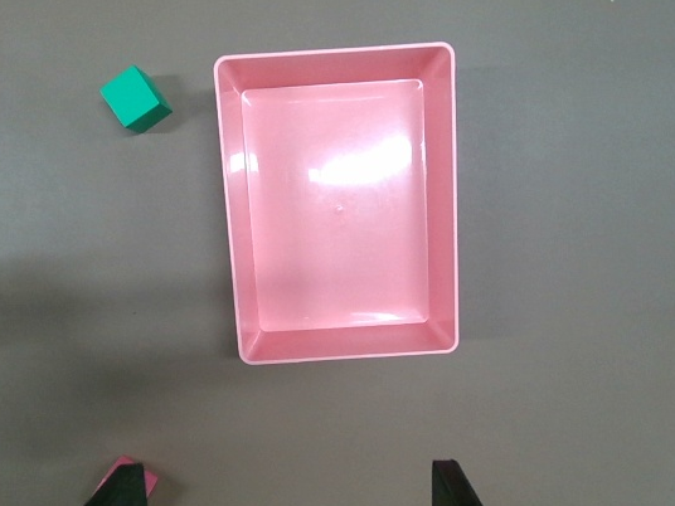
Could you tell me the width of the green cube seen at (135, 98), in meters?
0.056
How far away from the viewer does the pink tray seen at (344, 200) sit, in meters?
0.602
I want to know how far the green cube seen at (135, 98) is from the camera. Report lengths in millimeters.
536
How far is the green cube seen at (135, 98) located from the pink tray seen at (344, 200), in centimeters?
26.4
